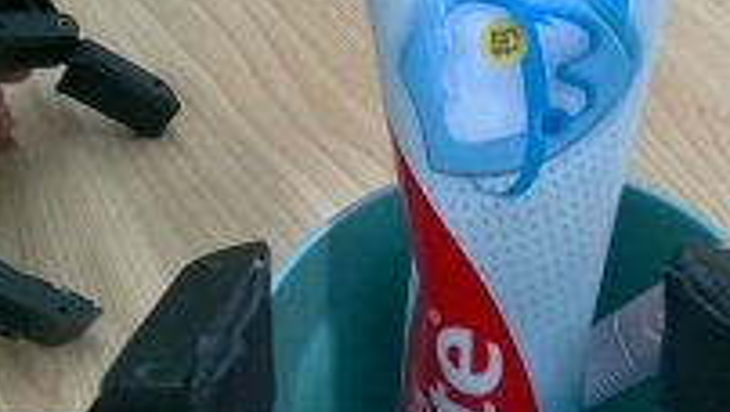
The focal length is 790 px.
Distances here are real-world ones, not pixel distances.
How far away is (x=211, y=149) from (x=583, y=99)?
218mm

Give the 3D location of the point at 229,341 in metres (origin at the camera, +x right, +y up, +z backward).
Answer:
(-0.014, -0.014, -0.081)

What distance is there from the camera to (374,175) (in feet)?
0.917

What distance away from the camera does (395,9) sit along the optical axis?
101 mm

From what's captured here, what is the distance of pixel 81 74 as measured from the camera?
0.287 m

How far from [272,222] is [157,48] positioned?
11.7 centimetres

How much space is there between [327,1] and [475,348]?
0.870ft

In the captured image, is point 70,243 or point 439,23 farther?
point 70,243

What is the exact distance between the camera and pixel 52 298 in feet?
0.761

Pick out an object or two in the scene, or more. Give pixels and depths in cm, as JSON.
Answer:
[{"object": "toothpaste tube", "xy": [500, 272], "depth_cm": 10.4}]

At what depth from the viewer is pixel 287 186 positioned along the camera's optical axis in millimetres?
282

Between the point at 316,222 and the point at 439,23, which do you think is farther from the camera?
the point at 316,222

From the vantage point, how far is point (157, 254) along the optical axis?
0.887 ft

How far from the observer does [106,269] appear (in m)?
0.269

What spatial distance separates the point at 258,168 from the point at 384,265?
0.496ft

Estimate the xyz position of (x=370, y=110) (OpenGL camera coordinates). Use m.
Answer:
(0.002, 0.036, -0.300)

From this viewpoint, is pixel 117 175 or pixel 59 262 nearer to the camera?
pixel 59 262

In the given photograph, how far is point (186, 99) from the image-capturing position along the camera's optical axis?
0.320m
